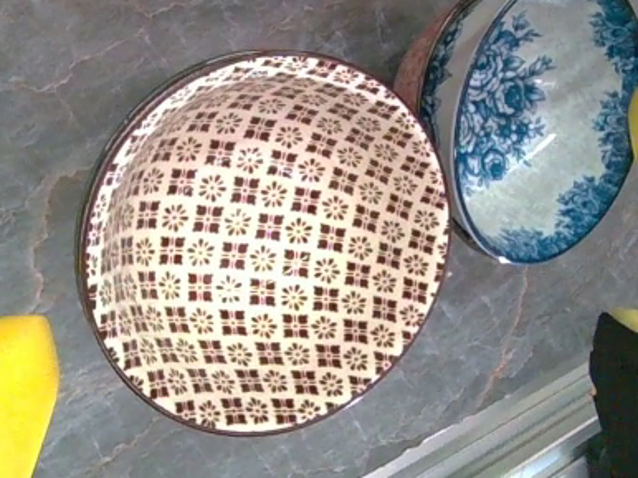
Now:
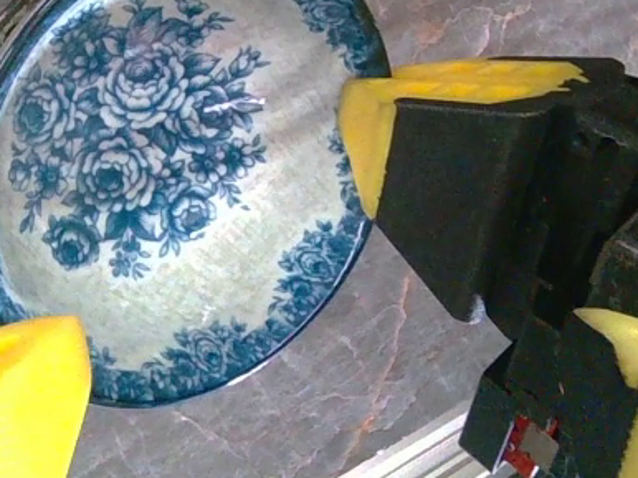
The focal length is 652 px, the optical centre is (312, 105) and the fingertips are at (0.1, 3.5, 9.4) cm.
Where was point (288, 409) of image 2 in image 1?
[444, 350]
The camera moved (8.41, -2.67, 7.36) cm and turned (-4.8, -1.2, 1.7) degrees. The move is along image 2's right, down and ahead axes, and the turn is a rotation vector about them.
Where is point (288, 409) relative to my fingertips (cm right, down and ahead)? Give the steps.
In image 1: (444, 350)
Lens distortion: small
With the camera's turn undone = (444, 350) rotated by (4.8, 1.2, -1.7) degrees = (461, 286)
Disparity in x = 461 - 288 = 173 px
Pixels from centre = 461 - 312 = 149 px
Depth = (focal length * move right - pixels from centre * move ahead) / disparity = (652 * 8.41 - 149 * 7.36) / 173 = (5483.32 - 1096.64) / 173 = 4386.68 / 173 = 25.4 cm
Right of the camera = (x - centre x) * depth / focal length = (288 - 312) * 25.4 / 652 = -0.9 cm
Down from the camera = (y - centre y) * depth / focal length = (409 - 105) * 25.4 / 652 = 11.8 cm
From the fingertips = (right, down, depth) - fingertips = (-0.9, 11.8, 25.4) - (0.1, 3.5, 9.4) = (-1.0, 8.3, 16.0) cm
Between the fingers? no
